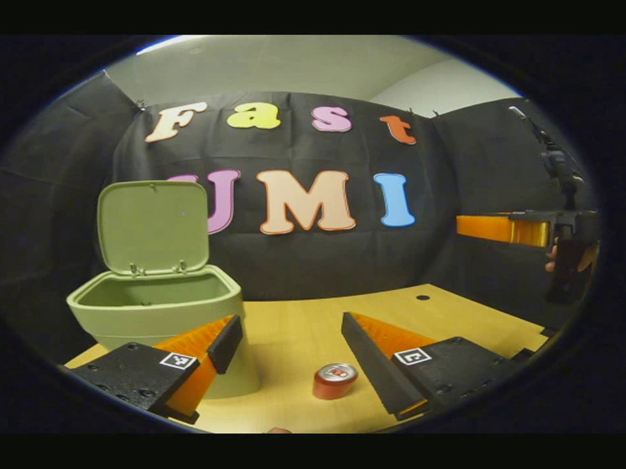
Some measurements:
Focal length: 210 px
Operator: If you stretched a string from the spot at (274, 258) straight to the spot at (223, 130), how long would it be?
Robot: about 0.641 m
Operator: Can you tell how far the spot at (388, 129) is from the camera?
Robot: about 0.808 m
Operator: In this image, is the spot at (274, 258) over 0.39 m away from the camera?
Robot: yes
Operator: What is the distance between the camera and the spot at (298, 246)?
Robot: about 0.749 m
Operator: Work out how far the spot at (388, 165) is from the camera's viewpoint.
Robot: about 0.790 m
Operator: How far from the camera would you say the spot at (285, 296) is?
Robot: about 0.786 m
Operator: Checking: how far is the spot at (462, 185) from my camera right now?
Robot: about 0.805 m
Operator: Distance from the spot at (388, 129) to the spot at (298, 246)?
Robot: about 0.744 m
